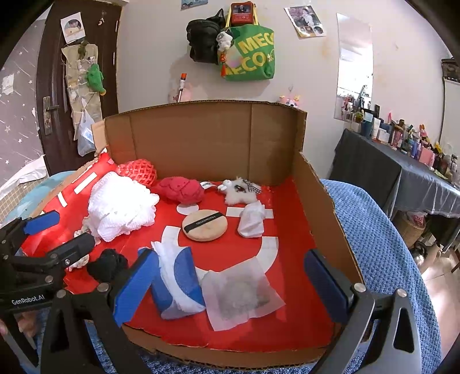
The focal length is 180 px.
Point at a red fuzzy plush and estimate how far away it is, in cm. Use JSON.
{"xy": [181, 190], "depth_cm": 23.9}
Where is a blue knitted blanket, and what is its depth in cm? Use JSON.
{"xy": [360, 216], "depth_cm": 23.5}
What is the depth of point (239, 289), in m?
0.136
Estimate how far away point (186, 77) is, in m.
0.999
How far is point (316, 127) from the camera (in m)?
1.041
